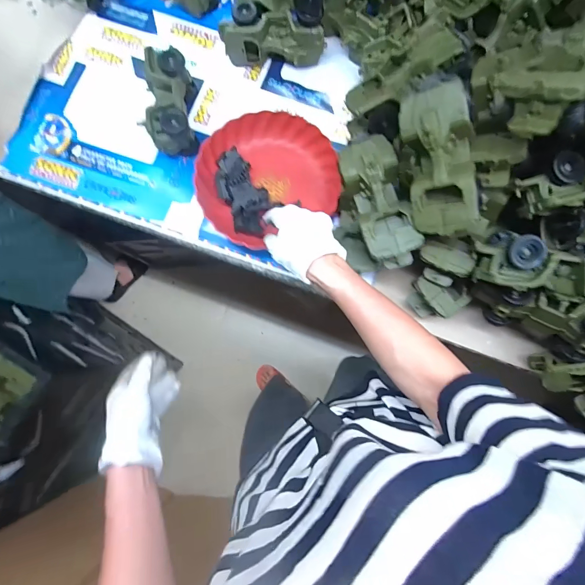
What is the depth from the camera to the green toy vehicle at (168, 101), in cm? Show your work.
Opposite edges: (170, 46), (174, 157)
Real size across the view ≈ 19.6 cm
Size in the image = √((174 - 170)² + (157 - 46)²) = 111 px
Focal length ≈ 340 px
Distance = focal length × real size / size in the image = 340 × 19.6 / 111 = 60.0 cm
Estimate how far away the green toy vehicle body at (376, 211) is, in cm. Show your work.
Opposite edges: (351, 142), (393, 268)
Real size across the view ≈ 19.5 cm
Size in the image = √((393 - 351)² + (268 - 142)²) = 133 px
Distance = focal length × real size / size in the image = 340 × 19.5 / 133 = 49.8 cm
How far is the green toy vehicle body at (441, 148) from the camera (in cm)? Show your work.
Opposite edges: (434, 83), (453, 236)
Real size across the view ≈ 19.8 cm
Size in the image = √((453 - 434)² + (236 - 83)²) = 154 px
Distance = focal length × real size / size in the image = 340 × 19.8 / 154 = 43.7 cm
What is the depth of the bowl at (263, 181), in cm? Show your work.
Opposite edges: (193, 179), (342, 179)
Real size across the view ≈ 26.6 cm
Size in the image = 342 - 193 = 149 px
Distance = focal length × real size / size in the image = 340 × 26.6 / 149 = 60.7 cm
